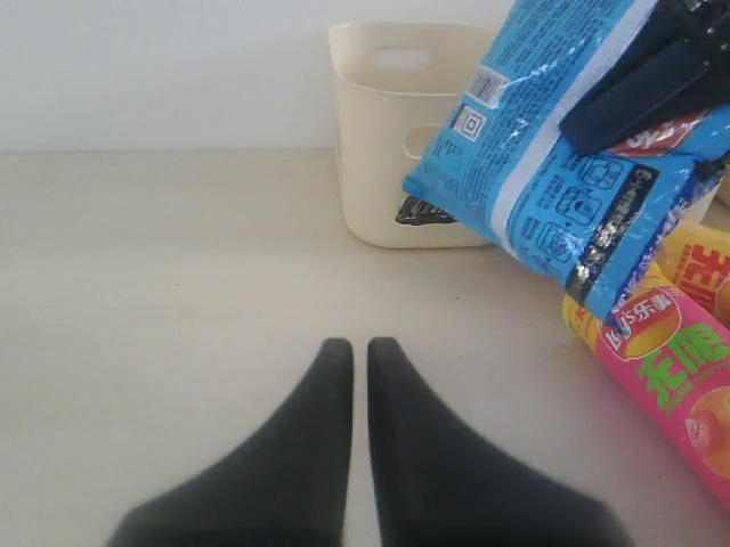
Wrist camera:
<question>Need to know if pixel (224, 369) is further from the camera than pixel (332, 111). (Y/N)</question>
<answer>N</answer>
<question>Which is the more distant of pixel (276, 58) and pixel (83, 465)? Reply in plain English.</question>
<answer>It would be pixel (276, 58).</answer>
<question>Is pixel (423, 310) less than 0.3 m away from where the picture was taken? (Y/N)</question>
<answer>N</answer>
